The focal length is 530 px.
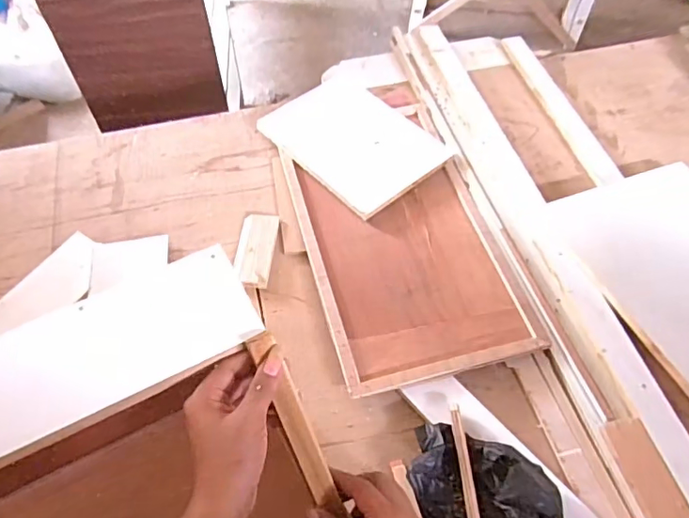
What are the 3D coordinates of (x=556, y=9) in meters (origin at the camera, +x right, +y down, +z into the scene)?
(0.875, -1.028, 2.300)

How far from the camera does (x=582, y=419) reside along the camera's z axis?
2.579 feet

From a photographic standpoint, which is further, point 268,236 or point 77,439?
point 268,236

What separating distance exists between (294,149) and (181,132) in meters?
0.267

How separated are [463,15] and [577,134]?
1.382 meters

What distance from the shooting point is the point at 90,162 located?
107.1 centimetres

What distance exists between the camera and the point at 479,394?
0.826 metres

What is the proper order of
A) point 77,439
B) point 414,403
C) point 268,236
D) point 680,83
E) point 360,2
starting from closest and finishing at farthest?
point 77,439 → point 414,403 → point 268,236 → point 680,83 → point 360,2

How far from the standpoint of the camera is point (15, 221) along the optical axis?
3.200 ft

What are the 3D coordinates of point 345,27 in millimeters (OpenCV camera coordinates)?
(0, -1042, 2440)

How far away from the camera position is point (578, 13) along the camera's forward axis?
217.5cm

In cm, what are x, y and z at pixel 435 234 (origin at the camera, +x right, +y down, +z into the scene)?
(16.5, -4.3, 97.9)

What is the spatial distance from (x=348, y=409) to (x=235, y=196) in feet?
1.571

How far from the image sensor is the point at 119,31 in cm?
148.3

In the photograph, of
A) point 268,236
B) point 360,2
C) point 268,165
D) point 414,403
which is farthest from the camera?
point 360,2

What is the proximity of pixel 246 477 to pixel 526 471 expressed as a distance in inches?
16.15

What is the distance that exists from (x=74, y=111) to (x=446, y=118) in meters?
1.742

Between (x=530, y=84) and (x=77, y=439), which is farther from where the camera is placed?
(x=530, y=84)

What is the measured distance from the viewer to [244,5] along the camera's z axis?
248.2 cm

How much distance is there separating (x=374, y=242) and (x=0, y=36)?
1995 millimetres

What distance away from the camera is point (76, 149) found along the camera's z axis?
3.570ft

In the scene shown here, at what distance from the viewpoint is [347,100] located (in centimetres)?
113.5

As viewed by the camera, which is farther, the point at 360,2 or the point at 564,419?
the point at 360,2
